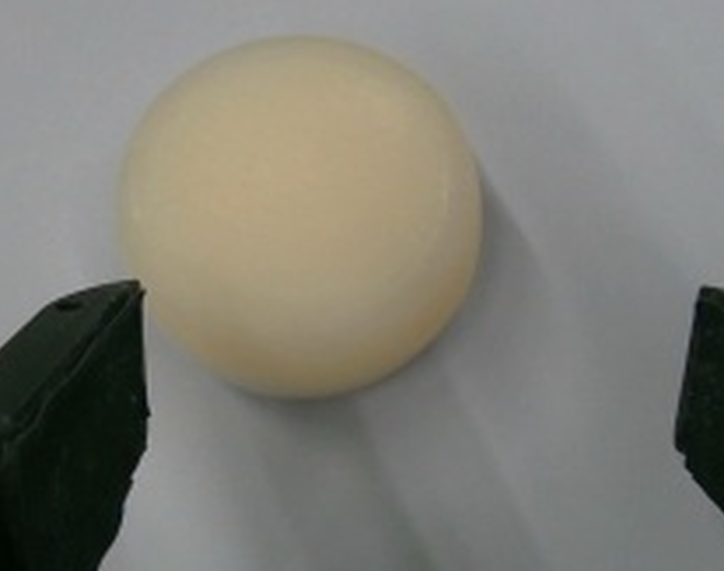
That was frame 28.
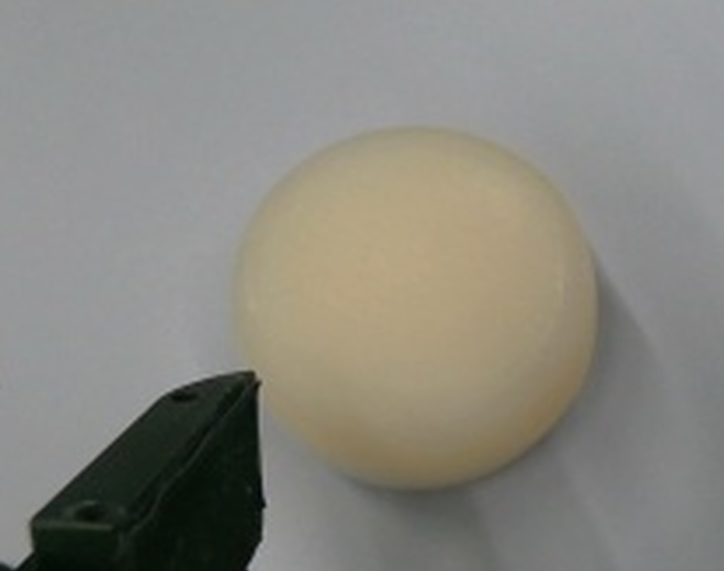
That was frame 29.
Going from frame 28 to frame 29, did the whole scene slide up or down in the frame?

down

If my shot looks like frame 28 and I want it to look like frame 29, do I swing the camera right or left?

left

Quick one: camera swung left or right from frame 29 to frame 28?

right

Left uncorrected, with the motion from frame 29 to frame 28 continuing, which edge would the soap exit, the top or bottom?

top

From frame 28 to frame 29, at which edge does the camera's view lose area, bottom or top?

bottom

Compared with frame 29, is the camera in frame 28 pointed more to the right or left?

right

